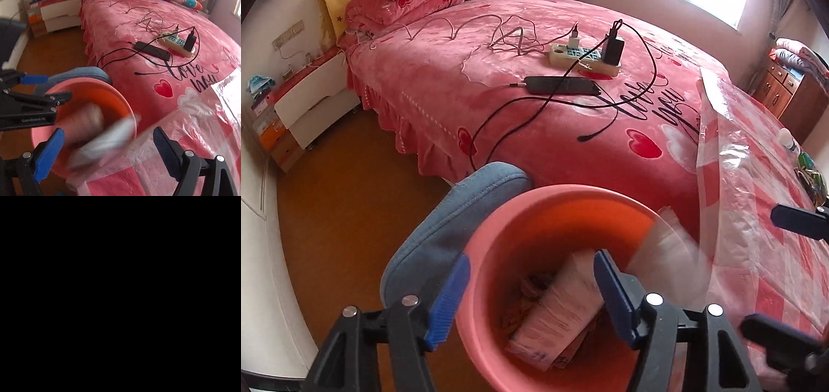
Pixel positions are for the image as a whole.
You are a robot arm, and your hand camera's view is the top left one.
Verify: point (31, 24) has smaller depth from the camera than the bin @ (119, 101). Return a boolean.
False

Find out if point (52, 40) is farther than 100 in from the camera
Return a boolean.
False

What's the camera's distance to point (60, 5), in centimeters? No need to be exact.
Depth: 99 cm.

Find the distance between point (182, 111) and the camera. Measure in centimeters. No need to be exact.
Point (182, 111) sits about 18 cm away.

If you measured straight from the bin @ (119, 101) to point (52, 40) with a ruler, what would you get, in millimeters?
It comes to 1519 mm.

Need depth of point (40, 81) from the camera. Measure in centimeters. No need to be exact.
19 cm or so.

